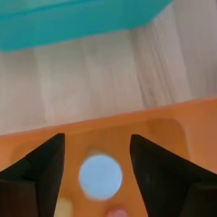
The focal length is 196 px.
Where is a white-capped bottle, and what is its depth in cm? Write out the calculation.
Pixel: (101, 176)
Opposite edges: (100, 153), (100, 199)
Size in pixels = 199 - 153 = 46 px
Real size: about 2.7 cm
Distance from the camera = focal length * real size / size in pixels = 196 * 2.7 / 46 = 11.5 cm
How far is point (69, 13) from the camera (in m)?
0.139
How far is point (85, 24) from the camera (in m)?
0.166
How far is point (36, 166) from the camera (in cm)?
6.8
